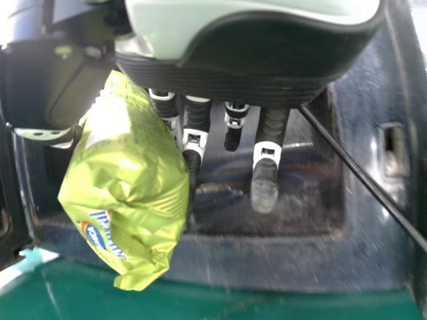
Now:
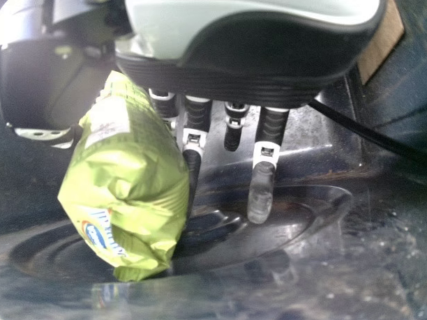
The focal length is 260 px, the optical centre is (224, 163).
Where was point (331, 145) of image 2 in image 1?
[312, 144]
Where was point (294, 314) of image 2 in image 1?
[248, 223]
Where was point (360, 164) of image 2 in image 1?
[330, 158]
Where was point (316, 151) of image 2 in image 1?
[302, 146]
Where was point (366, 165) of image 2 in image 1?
[333, 160]
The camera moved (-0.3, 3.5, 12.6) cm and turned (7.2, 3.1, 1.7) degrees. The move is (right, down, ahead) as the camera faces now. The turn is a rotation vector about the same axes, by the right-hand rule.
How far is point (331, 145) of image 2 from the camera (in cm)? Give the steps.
In image 1: (312, 144)
Lens distortion: too large to triangulate
Estimated depth: about 28.6 cm
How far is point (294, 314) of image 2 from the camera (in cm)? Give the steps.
In image 1: (248, 223)
Lens distortion: too large to triangulate
Estimated depth: about 4.0 cm
